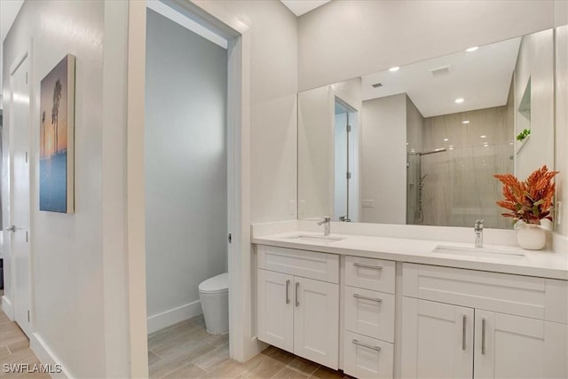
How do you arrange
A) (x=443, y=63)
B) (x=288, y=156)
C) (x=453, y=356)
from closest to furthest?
(x=453, y=356)
(x=443, y=63)
(x=288, y=156)

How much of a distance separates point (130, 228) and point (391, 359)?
149 cm

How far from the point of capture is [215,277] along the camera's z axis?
269 centimetres

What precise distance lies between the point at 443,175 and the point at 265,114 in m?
1.36

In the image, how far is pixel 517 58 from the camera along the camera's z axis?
1.67 m

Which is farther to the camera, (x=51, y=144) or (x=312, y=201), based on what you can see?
(x=312, y=201)

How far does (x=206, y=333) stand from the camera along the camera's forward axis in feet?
7.85

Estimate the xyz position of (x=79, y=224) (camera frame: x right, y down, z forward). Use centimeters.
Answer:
(-110, 19, 148)

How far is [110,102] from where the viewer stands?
1.28 m

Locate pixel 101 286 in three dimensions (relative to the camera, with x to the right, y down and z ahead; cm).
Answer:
(-86, 46, 131)

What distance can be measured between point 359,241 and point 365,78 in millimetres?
1280

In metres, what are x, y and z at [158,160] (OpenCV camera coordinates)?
(-1.14, -0.27, 2.51)

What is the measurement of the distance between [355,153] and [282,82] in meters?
0.87

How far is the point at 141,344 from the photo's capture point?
1321mm

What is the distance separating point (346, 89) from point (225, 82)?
59.9 inches

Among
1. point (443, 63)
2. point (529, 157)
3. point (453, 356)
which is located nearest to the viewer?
point (453, 356)

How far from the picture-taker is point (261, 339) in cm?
201

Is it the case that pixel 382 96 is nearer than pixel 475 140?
No

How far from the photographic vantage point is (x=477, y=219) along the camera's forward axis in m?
1.74

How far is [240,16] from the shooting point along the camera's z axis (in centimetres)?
197

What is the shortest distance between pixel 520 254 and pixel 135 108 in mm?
2055

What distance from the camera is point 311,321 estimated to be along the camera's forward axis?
69.7 inches
